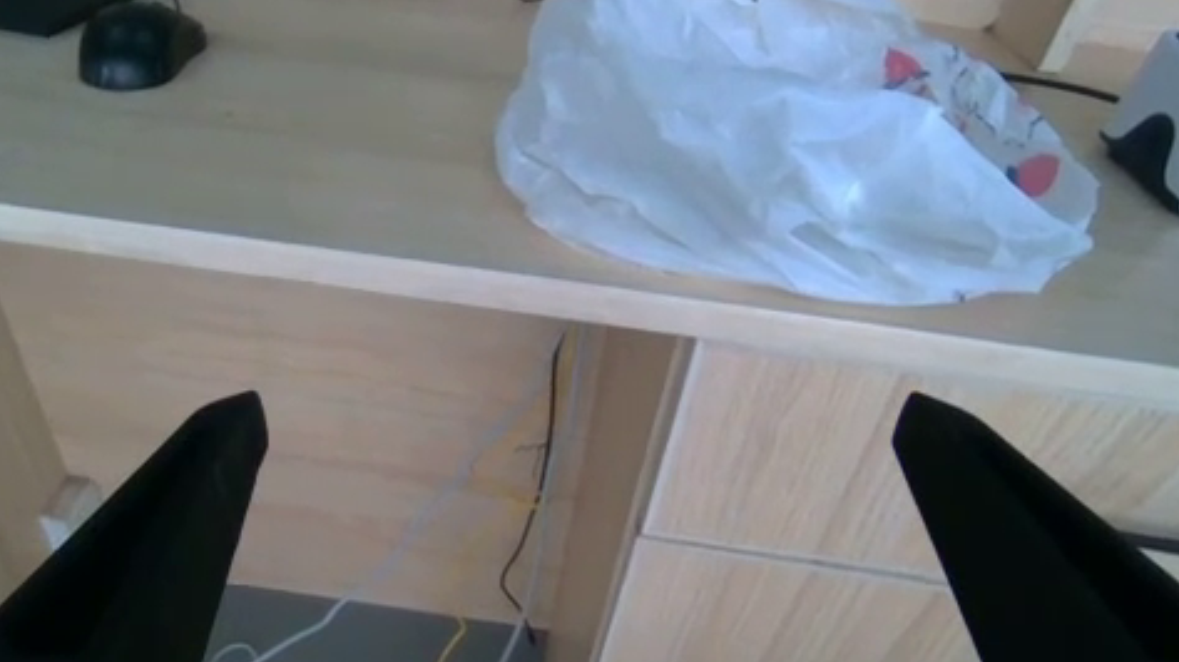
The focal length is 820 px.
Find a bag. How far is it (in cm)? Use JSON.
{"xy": [777, 138], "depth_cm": 27.1}
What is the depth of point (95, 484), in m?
1.179
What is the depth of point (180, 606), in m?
0.096
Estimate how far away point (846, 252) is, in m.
0.309
